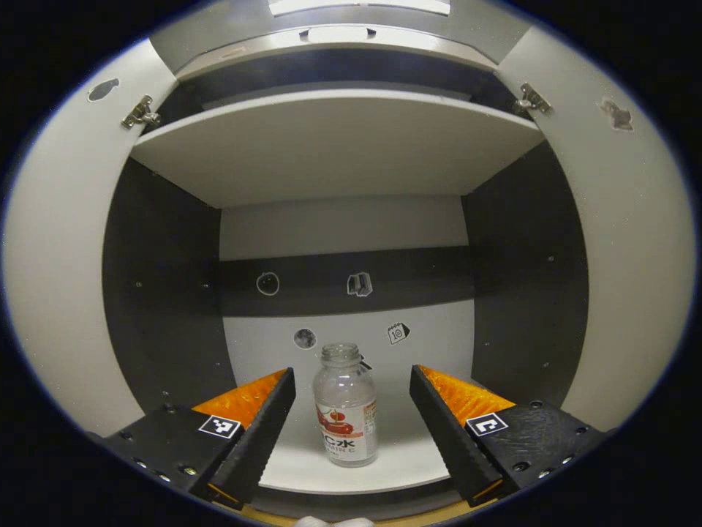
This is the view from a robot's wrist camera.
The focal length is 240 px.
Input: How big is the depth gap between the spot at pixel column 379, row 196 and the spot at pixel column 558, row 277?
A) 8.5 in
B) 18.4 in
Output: A
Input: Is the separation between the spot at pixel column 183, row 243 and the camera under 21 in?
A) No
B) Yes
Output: B
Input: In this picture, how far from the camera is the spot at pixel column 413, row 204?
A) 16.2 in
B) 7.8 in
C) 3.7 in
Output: A
